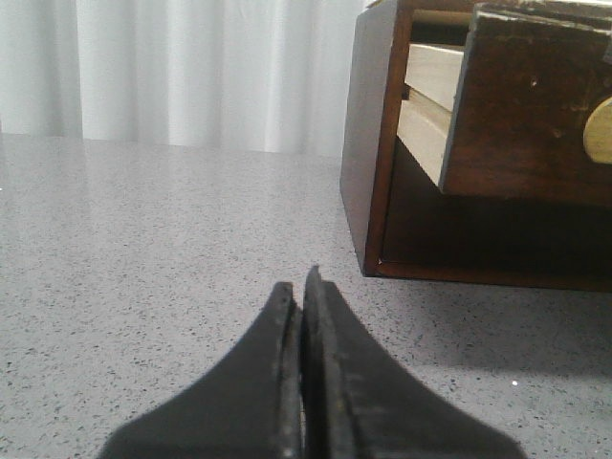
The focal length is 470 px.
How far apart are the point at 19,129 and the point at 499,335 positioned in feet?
2.58

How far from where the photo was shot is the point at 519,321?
1.079 ft

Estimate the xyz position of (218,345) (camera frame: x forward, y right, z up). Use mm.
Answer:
(278, -52, -81)

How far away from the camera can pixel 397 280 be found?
0.38 m

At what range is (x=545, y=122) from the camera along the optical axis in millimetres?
202

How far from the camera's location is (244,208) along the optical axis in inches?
20.30

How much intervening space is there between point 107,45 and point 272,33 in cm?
25.3

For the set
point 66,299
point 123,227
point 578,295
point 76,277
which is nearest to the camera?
point 66,299

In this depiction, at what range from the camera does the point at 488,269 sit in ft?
1.23

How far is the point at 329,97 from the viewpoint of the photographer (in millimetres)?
768

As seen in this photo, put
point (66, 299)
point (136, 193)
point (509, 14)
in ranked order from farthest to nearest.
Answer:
point (136, 193) > point (66, 299) > point (509, 14)

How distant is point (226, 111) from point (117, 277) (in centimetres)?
47.4

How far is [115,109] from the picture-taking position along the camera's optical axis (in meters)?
0.77

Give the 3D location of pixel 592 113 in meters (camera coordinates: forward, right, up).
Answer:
(0.199, 0.120, 0.040)

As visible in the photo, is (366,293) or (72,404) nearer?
(72,404)

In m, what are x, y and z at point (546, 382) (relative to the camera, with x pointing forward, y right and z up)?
(0.267, 0.135, -0.099)

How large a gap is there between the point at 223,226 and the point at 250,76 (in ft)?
1.21

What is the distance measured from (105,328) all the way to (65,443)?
0.09m

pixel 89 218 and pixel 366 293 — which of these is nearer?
pixel 366 293

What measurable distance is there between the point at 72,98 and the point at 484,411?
2.465ft

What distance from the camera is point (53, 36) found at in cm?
72.2

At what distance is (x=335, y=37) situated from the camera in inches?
28.85

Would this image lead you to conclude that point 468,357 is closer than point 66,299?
Yes
